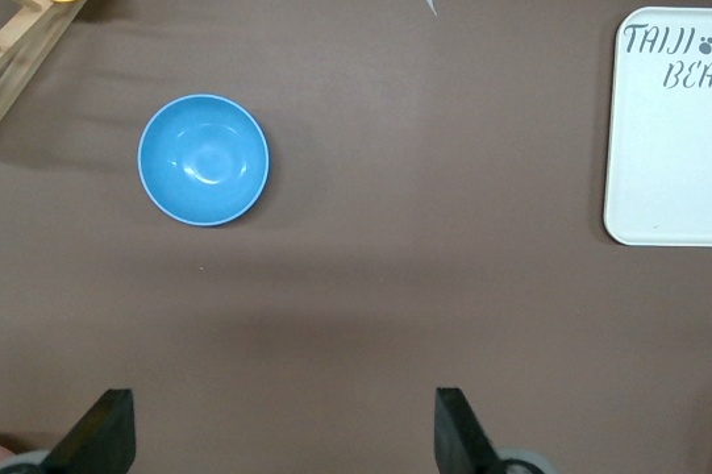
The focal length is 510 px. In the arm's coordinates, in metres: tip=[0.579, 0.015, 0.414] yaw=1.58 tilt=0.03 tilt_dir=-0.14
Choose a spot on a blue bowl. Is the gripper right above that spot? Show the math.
Blue bowl: pixel (202, 146)
Spot straight below the gripper: (312, 216)
Error right in the image ~ -0.118 m
Error up in the image ~ 0.080 m
Image right, in the arm's axes = (cos(yaw), sin(yaw)) = (cos(1.58), sin(1.58)) = (-0.009, 1.000)
Image up, in the arm's axes = (-sin(yaw), cos(yaw)) = (-1.000, -0.009)
Move = error right * image right + error up * image up = -0.118 * (-0.009, 1.000) + 0.080 * (-1.000, -0.009) = (-0.079, -0.119) m
New position = tip + move = (0.579, 0.015) + (-0.079, -0.119) = (0.500, -0.104) m
Distance to move = sqrt((-0.079)**2 + (-0.119)**2) = 0.143 m
Lined up (within 0.02 m)? 0.143 >= 0.02, so no
